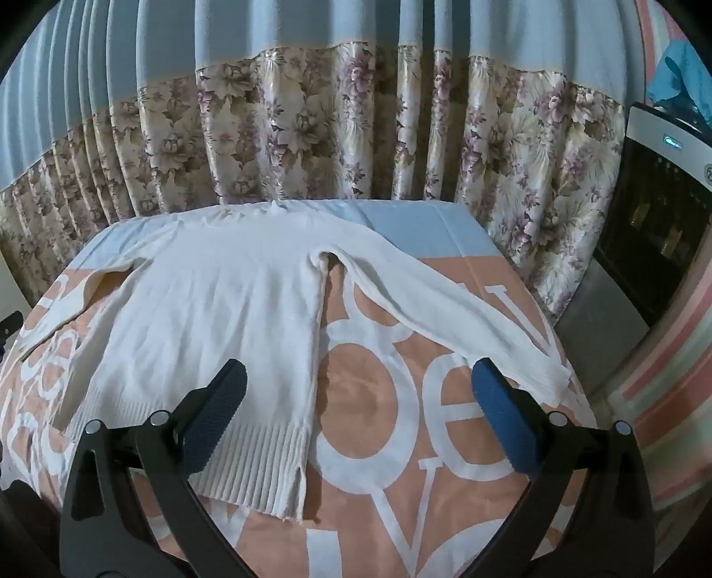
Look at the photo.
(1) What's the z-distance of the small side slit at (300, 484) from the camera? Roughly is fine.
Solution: 7 inches
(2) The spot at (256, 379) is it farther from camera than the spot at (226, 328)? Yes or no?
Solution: no
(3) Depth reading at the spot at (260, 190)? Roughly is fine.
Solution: 34 inches
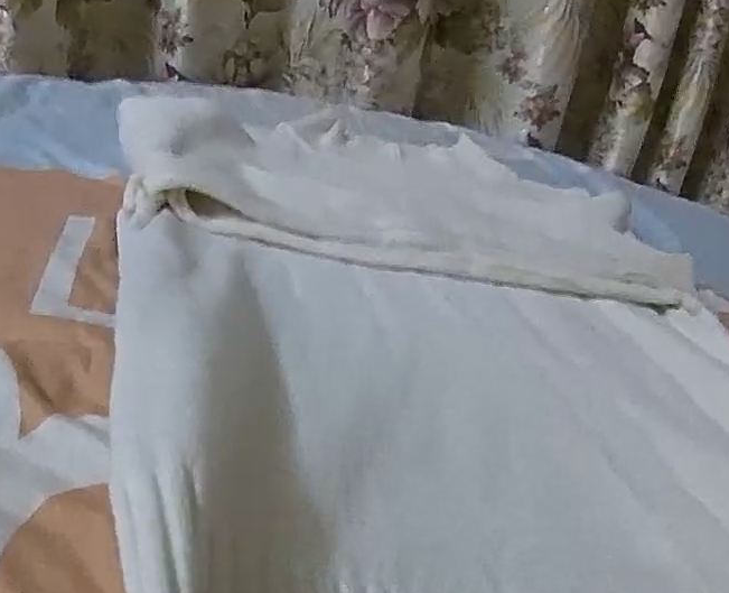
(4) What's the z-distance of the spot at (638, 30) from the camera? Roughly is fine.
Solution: 32 inches
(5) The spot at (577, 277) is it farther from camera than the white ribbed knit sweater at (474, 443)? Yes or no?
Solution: yes
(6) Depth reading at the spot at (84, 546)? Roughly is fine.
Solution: 8 inches
